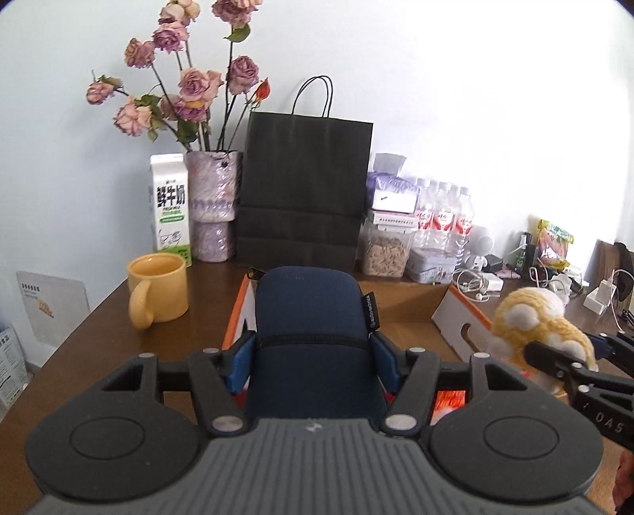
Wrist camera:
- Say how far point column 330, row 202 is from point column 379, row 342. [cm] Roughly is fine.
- Approximately 49 centimeters.
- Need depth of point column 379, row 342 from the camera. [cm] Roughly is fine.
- Maybe 13 centimeters.
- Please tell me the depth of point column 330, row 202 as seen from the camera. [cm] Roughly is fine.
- It's 59 centimeters away.
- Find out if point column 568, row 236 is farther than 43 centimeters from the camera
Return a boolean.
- True
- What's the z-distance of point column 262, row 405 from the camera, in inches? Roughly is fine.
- I'd estimate 4 inches.
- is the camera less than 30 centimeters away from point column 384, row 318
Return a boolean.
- False
